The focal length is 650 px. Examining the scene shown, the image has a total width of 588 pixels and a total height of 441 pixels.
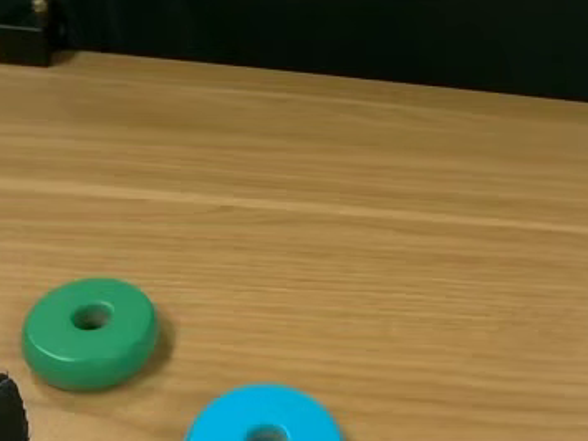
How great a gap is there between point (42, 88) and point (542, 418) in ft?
1.453

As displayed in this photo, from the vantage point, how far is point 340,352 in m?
0.319

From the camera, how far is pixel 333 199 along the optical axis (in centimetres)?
43.2

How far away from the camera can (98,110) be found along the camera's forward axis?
50.7 cm

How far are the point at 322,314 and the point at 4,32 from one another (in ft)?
1.302

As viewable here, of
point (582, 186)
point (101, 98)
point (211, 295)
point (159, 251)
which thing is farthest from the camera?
point (101, 98)

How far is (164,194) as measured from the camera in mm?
418

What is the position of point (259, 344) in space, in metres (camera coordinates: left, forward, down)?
(0.016, 0.319, 0.060)

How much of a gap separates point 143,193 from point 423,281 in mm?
184

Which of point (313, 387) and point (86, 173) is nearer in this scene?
point (313, 387)

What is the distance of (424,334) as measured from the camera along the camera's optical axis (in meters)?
0.334

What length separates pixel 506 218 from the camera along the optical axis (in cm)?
43.3

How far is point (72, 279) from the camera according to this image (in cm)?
34.6

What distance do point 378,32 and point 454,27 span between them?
8.5 centimetres

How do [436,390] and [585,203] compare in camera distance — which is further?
[585,203]

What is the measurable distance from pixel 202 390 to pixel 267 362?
0.034 metres

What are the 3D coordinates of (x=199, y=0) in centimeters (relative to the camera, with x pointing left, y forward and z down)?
(10.2, 68.6, -23.7)

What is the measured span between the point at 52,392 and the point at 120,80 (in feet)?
1.098

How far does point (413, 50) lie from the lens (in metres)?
0.707

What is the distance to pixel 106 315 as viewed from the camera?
0.304m

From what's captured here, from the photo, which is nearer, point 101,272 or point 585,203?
point 101,272

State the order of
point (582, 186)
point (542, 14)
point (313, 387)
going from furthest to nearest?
point (542, 14) → point (582, 186) → point (313, 387)

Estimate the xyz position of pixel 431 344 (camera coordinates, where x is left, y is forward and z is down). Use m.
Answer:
(-0.070, 0.329, 0.063)
